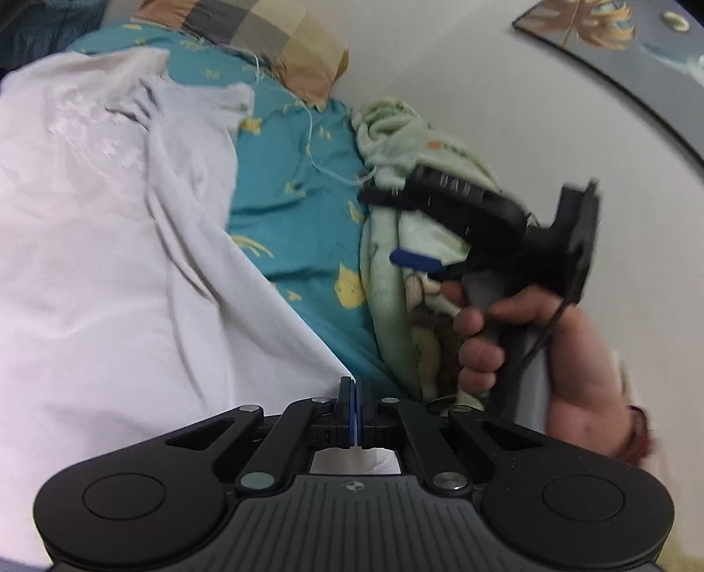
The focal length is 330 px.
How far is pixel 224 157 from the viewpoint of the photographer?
329mm

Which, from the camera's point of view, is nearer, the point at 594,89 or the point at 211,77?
the point at 211,77

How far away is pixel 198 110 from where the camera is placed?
1.096 feet

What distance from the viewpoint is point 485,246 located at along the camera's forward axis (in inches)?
9.69

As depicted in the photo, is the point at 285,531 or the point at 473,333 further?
the point at 473,333

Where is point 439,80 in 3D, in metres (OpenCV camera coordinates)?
(0.346, -0.935, 1.076)

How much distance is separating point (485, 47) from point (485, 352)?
4.422 feet

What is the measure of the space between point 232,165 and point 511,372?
1.136 feet

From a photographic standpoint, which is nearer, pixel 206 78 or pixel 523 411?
pixel 523 411

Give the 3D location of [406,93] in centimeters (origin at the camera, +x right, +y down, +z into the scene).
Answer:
(22.5, -93.9, 119.9)

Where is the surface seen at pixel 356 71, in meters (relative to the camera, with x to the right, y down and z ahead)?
(0.007, -1.047, 1.173)

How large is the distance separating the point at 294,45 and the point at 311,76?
0.131 m

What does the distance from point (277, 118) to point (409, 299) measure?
0.464 meters

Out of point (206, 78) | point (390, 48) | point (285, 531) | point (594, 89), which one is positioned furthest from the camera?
point (390, 48)

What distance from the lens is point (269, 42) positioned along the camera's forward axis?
73.5cm

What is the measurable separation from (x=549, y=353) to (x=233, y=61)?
89.4 centimetres

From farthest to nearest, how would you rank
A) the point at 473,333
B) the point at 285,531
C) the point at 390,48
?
1. the point at 390,48
2. the point at 473,333
3. the point at 285,531

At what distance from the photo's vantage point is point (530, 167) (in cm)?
81.0

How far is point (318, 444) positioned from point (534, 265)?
0.199m

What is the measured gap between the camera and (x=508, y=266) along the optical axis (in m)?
0.237

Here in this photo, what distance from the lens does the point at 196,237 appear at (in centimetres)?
23.5

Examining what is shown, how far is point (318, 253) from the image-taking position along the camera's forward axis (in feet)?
1.323

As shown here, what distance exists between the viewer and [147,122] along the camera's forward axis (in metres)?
0.282
